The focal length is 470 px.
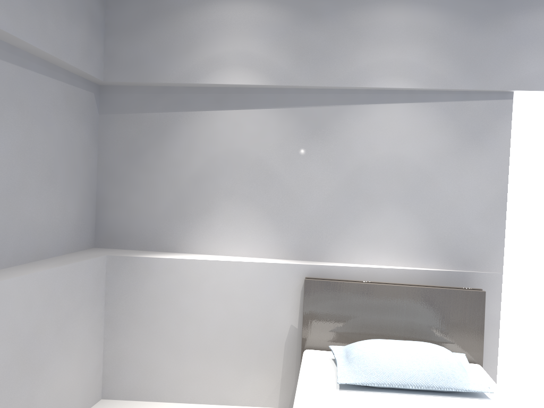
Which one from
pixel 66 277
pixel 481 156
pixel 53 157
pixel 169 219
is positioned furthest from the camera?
pixel 169 219

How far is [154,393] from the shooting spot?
9.59ft

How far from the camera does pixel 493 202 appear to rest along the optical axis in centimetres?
287

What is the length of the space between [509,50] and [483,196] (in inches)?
34.7

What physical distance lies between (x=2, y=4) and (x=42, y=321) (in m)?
1.48

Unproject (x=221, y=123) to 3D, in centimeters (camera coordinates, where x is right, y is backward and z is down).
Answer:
(-33, -307, -52)

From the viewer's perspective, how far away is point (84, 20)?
2782 millimetres

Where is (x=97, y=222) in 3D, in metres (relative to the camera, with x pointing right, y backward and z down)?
(-1.19, -3.20, 0.12)

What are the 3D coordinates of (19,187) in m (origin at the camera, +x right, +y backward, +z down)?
(-1.29, -2.41, -0.09)

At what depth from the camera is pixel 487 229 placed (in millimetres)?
2874

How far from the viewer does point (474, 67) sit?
2.82 metres

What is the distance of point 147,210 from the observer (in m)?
3.15

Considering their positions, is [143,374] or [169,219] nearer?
[143,374]

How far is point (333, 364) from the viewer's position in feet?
8.31

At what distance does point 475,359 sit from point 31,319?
2.36 metres

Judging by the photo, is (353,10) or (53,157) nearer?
(53,157)

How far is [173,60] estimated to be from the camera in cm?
300

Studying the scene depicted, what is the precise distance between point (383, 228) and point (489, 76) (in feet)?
3.62

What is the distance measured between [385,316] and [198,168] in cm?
149

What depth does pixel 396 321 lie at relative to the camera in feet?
8.97

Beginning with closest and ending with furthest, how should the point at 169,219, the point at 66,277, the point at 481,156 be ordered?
the point at 66,277, the point at 481,156, the point at 169,219

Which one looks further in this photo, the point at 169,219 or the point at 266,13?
the point at 169,219

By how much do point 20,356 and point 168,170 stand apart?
1.40 m
